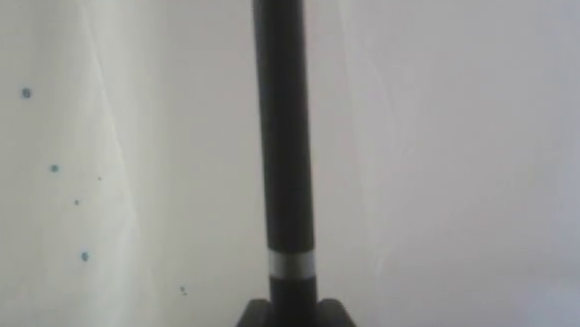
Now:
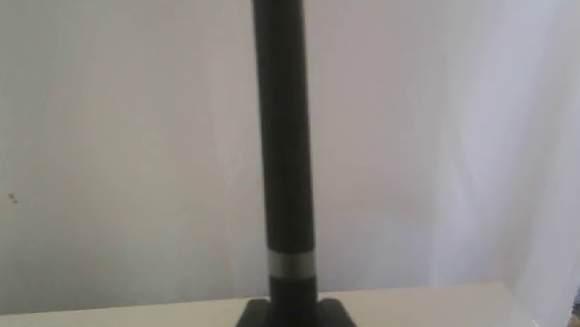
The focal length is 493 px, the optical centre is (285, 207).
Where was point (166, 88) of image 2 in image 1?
[321, 180]
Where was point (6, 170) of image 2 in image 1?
[177, 267]
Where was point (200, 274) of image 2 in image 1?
out of view
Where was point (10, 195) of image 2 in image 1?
[181, 287]
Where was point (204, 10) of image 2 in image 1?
[356, 106]
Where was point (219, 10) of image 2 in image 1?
[370, 105]
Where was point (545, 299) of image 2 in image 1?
out of view
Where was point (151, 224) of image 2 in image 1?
hidden
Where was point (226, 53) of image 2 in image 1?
[377, 143]
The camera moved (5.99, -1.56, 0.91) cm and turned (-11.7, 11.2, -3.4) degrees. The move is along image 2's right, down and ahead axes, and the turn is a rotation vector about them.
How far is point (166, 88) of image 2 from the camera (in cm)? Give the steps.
In image 1: (321, 180)
Lens distortion: small
With the camera's turn undone = (321, 180) rotated by (11.7, -11.2, 3.4) degrees = (228, 75)
Shift in x = 228 - 166 = 62 px
Pixels from centre = 228 - 285 = -57 px
Depth = (focal length * move right - pixels from centre * move ahead) / shift = (493 * 5.99 - (-57) * 0.91) / 62 = (2953.07 - (-51.87)) / 62 = 3004.94 / 62 = 48.5 cm
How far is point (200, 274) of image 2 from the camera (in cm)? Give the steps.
In image 1: out of view, so can't triangulate
Estimated depth: about 60.7 cm
